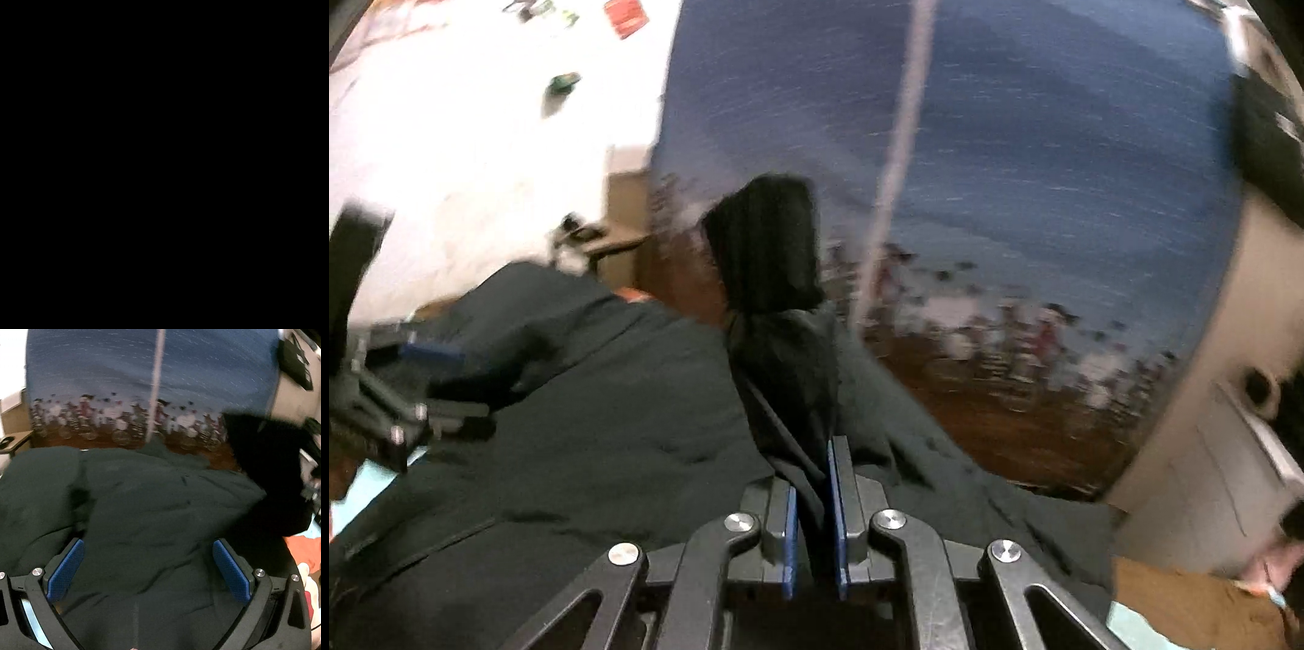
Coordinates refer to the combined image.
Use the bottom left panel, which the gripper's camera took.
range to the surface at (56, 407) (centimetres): 58.8
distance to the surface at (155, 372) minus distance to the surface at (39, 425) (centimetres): -11.5
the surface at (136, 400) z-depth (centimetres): 59.1
